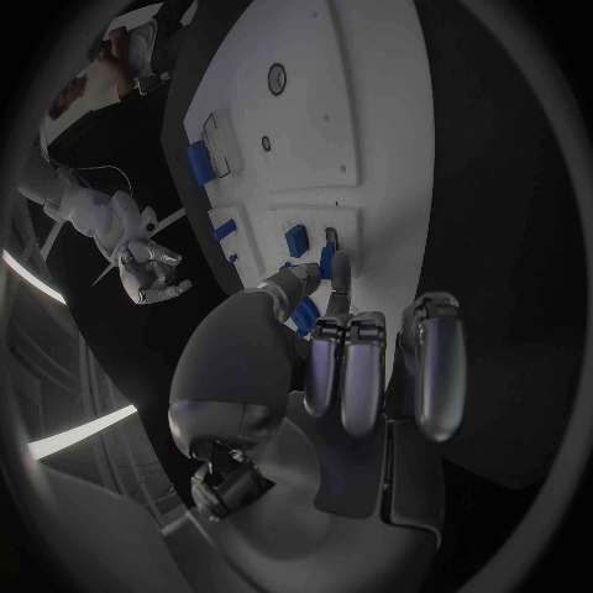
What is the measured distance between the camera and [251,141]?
0.151 m

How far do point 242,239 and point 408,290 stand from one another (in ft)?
0.770

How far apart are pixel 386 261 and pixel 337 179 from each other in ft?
0.205

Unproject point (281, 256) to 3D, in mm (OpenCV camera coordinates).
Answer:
(-24, -45, 227)

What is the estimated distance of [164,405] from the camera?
109.5 cm

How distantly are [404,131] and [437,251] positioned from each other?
68 mm

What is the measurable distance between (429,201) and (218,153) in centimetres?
23.2

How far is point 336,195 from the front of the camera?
4.89 inches

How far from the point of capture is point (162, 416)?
1058mm

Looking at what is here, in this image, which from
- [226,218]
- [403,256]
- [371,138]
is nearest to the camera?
[371,138]

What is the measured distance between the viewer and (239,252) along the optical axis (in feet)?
0.963

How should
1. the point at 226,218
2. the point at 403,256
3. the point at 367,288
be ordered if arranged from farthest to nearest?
the point at 226,218 → the point at 367,288 → the point at 403,256

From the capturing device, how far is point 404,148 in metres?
0.074

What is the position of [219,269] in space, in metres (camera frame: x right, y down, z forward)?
(-0.273, -0.075, 0.541)

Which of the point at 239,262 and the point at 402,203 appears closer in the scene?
the point at 402,203

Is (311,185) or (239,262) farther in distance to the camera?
(239,262)

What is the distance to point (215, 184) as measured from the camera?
25.6 cm

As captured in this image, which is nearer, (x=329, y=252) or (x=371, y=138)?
(x=371, y=138)

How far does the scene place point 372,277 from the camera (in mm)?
140

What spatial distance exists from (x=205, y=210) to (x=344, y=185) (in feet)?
1.303

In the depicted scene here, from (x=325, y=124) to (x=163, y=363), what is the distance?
1.665 metres

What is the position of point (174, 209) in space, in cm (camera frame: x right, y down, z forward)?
(-105.5, -59.9, 113.8)

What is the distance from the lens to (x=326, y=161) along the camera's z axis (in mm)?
106
